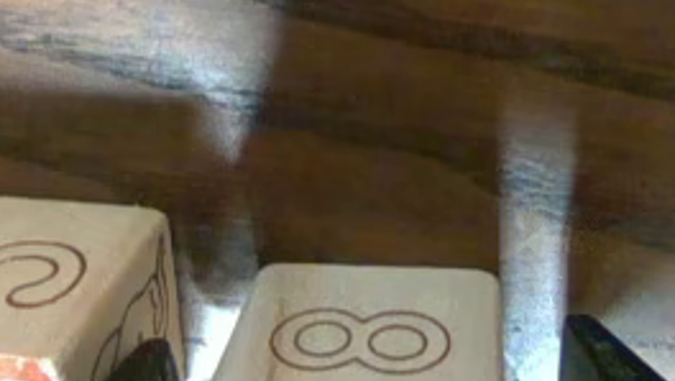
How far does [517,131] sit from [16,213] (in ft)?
0.20

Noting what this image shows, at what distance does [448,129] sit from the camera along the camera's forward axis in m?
0.10

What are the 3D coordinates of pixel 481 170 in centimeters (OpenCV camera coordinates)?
(1.7, -0.3, 9.6)

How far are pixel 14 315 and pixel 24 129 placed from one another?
0.091 feet

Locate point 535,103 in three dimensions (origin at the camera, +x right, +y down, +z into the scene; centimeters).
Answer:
(2.2, -1.0, 9.2)

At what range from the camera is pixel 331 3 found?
3.55 inches

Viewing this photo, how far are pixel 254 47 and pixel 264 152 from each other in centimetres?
1.3

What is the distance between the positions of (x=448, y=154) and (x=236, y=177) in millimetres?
26

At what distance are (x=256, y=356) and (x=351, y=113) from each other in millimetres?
29

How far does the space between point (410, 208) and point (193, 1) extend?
1.38 inches

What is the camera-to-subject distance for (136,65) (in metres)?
0.10

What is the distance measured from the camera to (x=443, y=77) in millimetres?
92

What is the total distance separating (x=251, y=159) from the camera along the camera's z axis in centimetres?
10.0

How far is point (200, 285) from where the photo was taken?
4.30 inches

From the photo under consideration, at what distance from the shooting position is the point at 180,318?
111 mm

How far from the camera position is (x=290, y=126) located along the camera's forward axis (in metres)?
0.10

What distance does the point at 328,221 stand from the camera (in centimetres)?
10.2

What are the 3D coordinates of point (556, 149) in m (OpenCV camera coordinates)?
(0.025, -0.005, 0.094)
